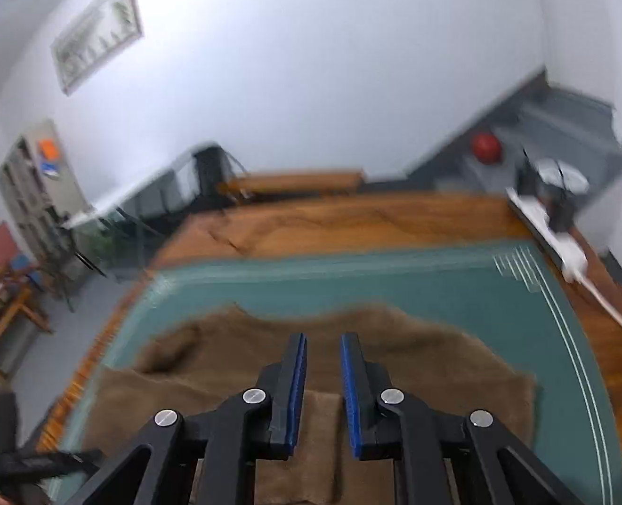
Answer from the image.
Looking at the spot at pixel (243, 231) and the spot at pixel (533, 111), the camera sits closer to the spot at pixel (243, 231).
Of the spot at pixel (504, 96) and the spot at pixel (154, 308), the camera is farther from the spot at pixel (504, 96).
Between the spot at pixel (496, 160) and the spot at pixel (111, 173), the one that comes first in depth is the spot at pixel (496, 160).
The spot at pixel (375, 87) sits 1.5 m from the camera.
The segment joining the spot at pixel (243, 231) and the spot at pixel (504, 96) has a length of 1.8 m.
